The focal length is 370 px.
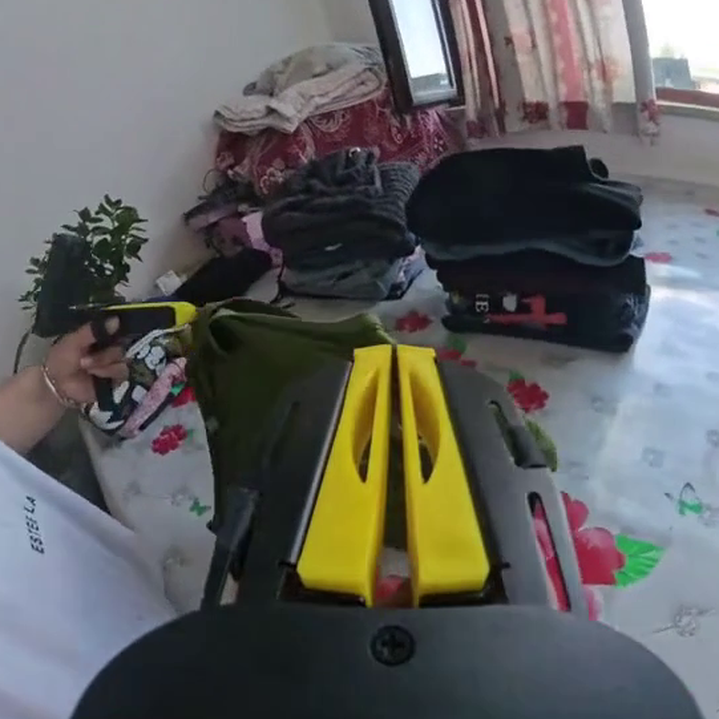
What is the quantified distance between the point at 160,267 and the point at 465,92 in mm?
1908

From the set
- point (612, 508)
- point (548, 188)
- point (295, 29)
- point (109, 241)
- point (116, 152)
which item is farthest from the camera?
point (295, 29)

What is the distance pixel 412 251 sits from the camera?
39.65 inches

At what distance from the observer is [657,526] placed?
0.392 metres

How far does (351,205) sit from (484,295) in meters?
0.414

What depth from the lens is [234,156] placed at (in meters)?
1.657

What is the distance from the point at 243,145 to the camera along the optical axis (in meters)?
1.629

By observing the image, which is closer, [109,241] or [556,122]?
[109,241]

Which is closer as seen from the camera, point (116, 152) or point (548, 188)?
point (548, 188)

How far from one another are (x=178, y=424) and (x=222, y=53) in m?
1.922

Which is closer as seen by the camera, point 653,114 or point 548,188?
point 548,188

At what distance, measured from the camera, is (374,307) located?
1.088 m

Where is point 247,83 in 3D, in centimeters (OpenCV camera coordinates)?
(-63.4, -151.5, 168.0)

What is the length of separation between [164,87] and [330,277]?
4.721ft

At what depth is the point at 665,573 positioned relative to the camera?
338 mm

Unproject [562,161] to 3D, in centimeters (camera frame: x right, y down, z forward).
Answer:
(34.0, -33.5, 52.0)

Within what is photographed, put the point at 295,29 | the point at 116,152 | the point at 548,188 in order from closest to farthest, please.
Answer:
1. the point at 548,188
2. the point at 116,152
3. the point at 295,29

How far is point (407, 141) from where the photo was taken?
184.9cm

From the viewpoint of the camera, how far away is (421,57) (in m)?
1.729

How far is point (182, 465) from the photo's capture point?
74.1cm

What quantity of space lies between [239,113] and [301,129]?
400 millimetres

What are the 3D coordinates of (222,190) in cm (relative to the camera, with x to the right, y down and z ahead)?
(-64.9, -78.6, 158.7)

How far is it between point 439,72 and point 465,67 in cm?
27.5
